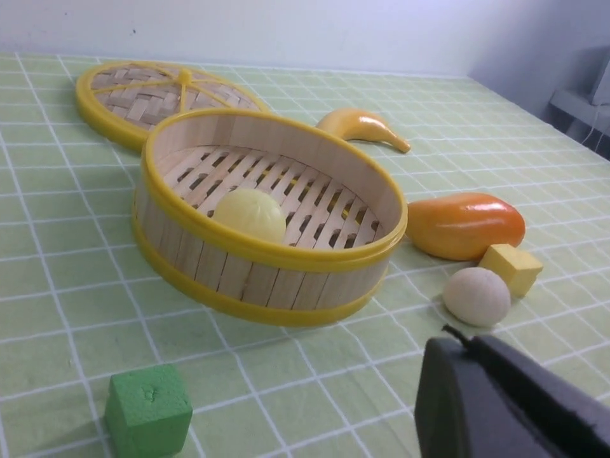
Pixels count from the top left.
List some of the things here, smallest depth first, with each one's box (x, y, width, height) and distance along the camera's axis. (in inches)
- green block: [105, 364, 88, 94]; 11.5 in
- white round toy food: [212, 188, 74, 56]; 16.4 in
- white round toy food: [443, 267, 68, 61]; 18.0 in
- yellow block: [478, 244, 65, 53]; 19.7 in
- yellow steamer basket: [132, 108, 275, 218]; 20.1 in
- orange toy vegetable: [406, 193, 119, 68]; 20.1 in
- yellow woven steamer lid: [76, 61, 193, 91]; 23.6 in
- yellow banana: [316, 108, 94, 45]; 25.5 in

